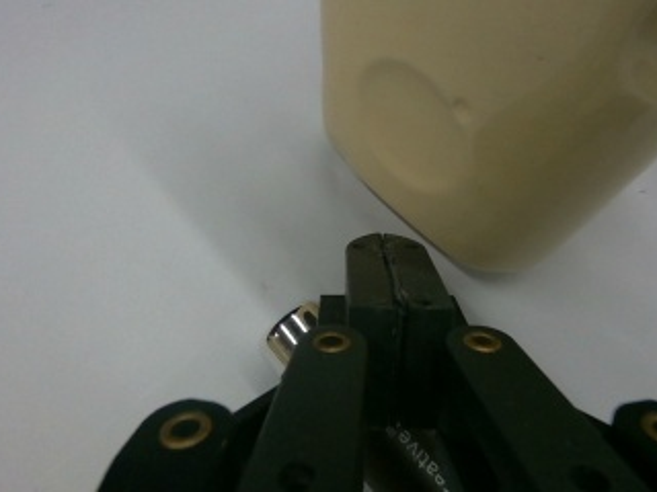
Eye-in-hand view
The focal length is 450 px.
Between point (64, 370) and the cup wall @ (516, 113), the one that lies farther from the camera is point (64, 370).
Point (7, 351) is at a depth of 12 cm.
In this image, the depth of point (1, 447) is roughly 11 cm.
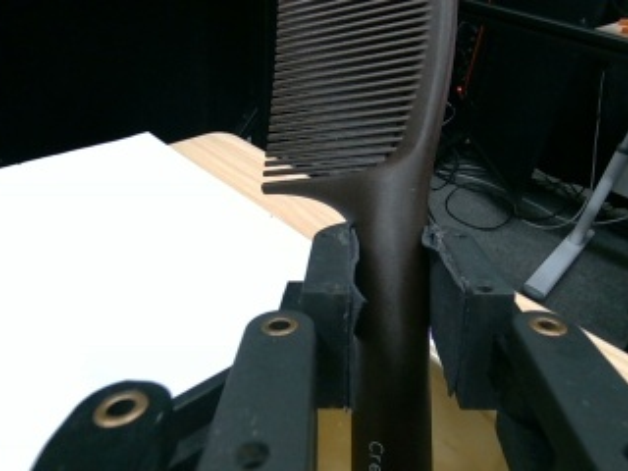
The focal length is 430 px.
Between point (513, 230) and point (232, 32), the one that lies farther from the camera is point (513, 230).
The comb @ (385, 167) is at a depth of 10 cm.
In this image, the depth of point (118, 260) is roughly 31 cm.
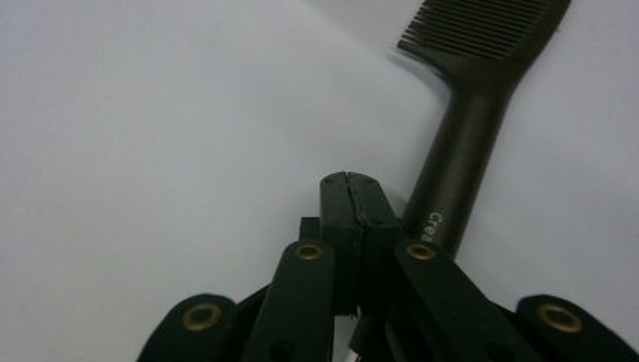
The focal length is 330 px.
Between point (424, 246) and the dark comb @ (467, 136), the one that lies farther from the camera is the dark comb @ (467, 136).
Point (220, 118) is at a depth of 13 cm.
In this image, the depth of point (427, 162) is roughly 11 cm.
